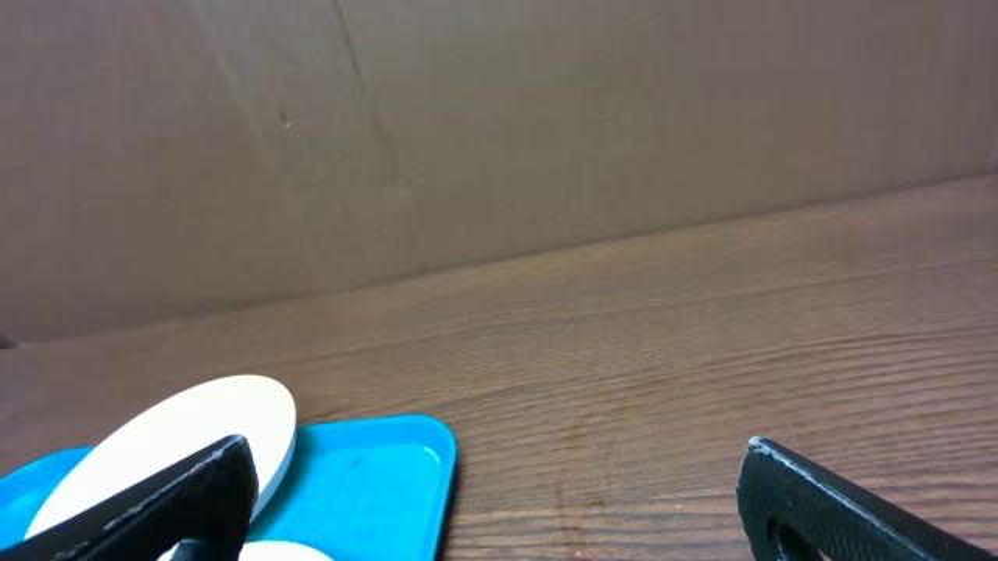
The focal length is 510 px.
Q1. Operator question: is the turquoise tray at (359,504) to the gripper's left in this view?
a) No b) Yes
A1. b) Yes

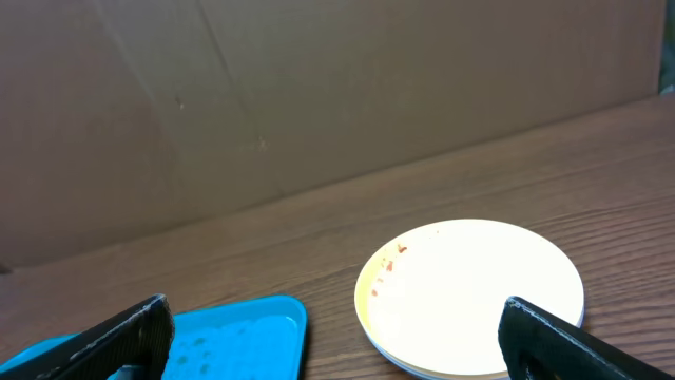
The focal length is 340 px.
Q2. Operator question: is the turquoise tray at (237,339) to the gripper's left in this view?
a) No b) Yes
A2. b) Yes

